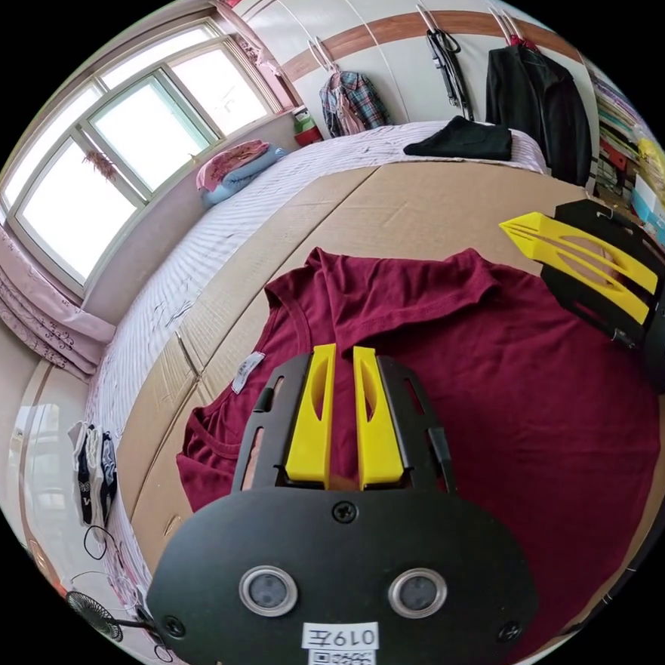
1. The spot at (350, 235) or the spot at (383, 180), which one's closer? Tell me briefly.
Looks like the spot at (350, 235).
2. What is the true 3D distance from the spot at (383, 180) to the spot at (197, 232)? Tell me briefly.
Close to 2056 mm.
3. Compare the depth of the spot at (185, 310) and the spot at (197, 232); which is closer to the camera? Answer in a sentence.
The closer one is the spot at (185, 310).
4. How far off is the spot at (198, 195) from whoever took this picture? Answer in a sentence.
The spot at (198, 195) sits about 2236 mm away.
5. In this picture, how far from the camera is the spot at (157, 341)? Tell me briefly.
938 mm or so.
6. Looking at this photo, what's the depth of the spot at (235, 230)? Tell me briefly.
Around 1163 mm.
